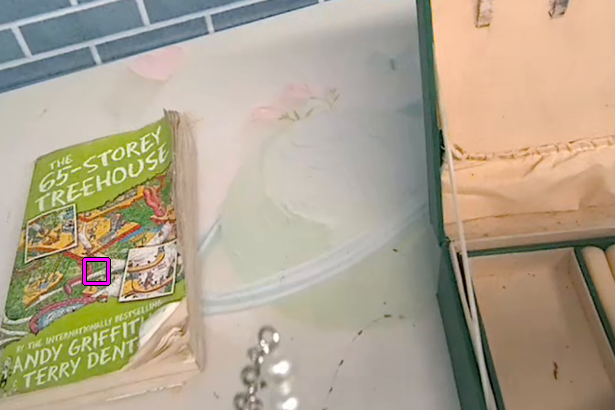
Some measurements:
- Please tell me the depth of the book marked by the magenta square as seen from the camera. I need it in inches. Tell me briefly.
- Maybe 16.4 in.
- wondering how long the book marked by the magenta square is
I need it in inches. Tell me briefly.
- I'd put the book marked by the magenta square at 7.6 in.
